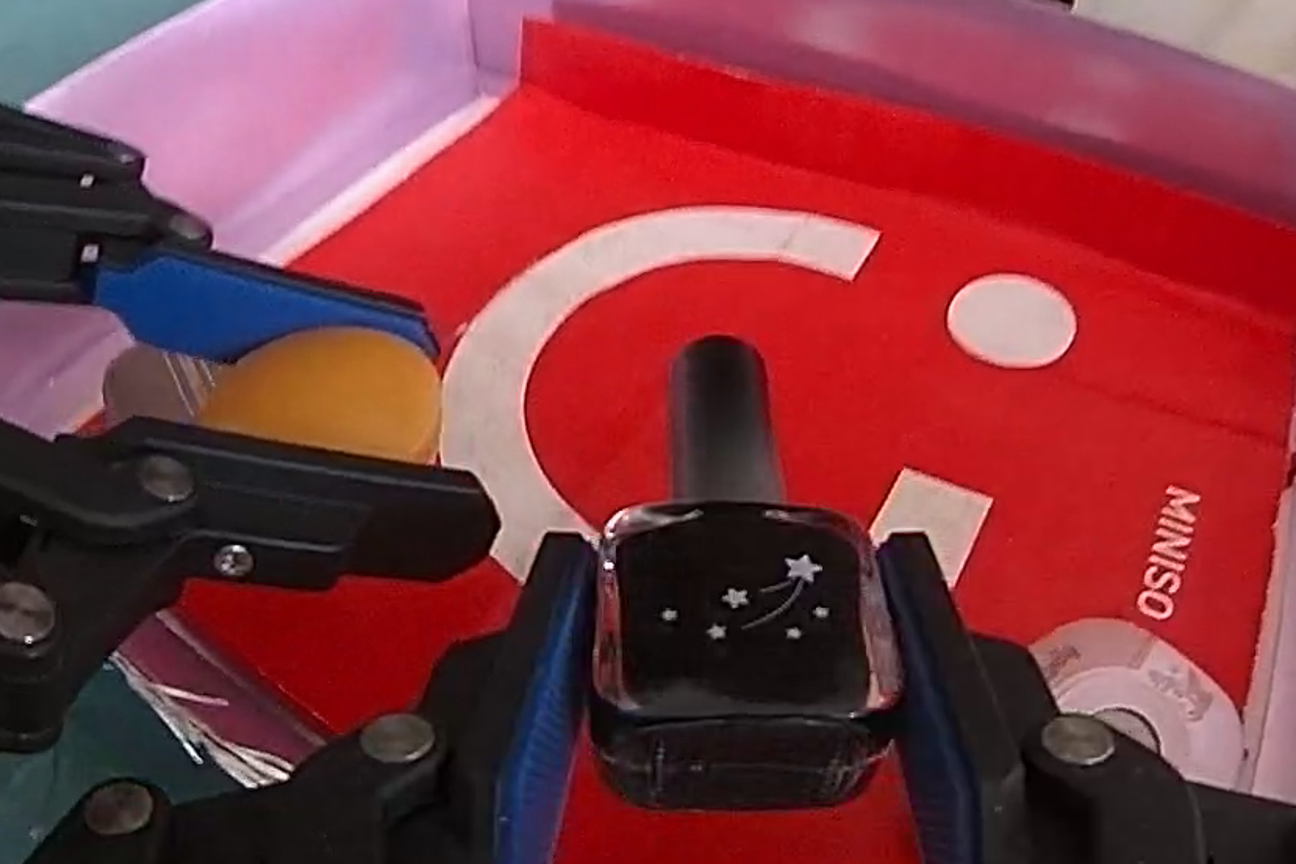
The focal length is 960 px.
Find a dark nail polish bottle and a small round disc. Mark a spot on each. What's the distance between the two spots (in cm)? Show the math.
Dark nail polish bottle: at (746, 639), depth ≈ 10.0 cm
Small round disc: at (1135, 696), depth ≈ 12.9 cm
Offset across the image ≈ 6.4 cm
Depth offset = 12.9 - 10.0 = 2.9 cm
Straight-line distance = sqrt(offset across the image^2 + depth offset^2) = sqrt(6.4^2 + 2.9^2) = 7.0 cm
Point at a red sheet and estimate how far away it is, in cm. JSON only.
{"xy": [1121, 358], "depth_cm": 21.8}
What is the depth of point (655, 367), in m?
0.22
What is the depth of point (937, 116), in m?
0.25
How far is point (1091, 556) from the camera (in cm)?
17.8
